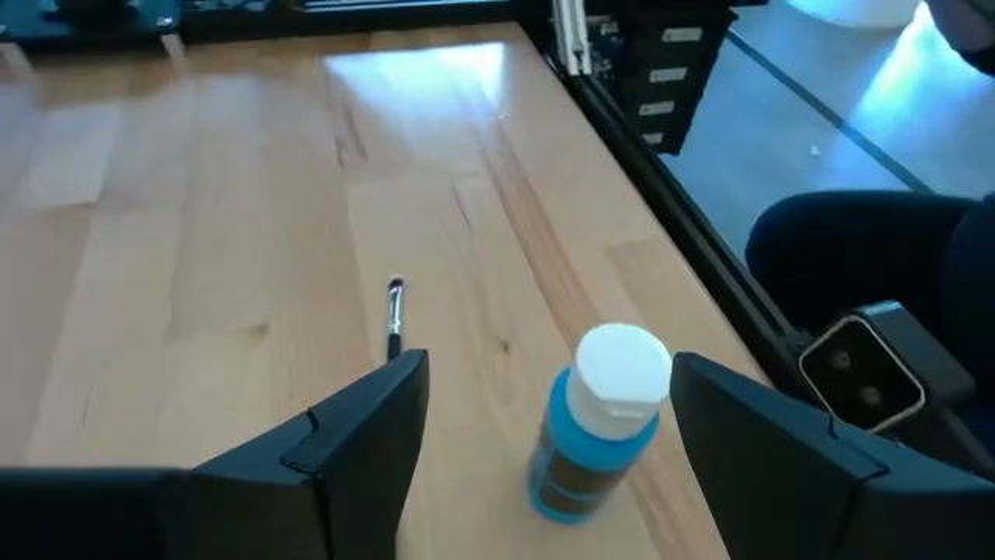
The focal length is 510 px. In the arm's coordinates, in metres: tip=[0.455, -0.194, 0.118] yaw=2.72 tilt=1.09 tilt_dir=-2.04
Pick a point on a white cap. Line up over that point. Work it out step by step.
White cap: pixel (599, 423)
Spot straight below the gripper: (505, 537)
Error right in the picture ≈ 0.019 m
Error up in the picture ≈ 0.005 m
Picture right, in the arm's axes = (cos(yaw), sin(yaw)) = (cos(2.72), sin(2.72)) = (-0.912, 0.409)
Picture up, in the arm's axes = (-sin(yaw), cos(yaw)) = (-0.409, -0.912)
Move = error right · picture right + error up · picture up = 0.019 · (-0.912, 0.409) + 0.005 · (-0.409, -0.912) = (-0.019, 0.003) m
New position = tip + move = (0.455, -0.194) + (-0.019, 0.003) = (0.436, -0.191) m
Length of the move = √((-0.019)² + 0.003²) = 0.019 m
Already lined up (within 0.02 m)? 0.019 < 0.02, so yes
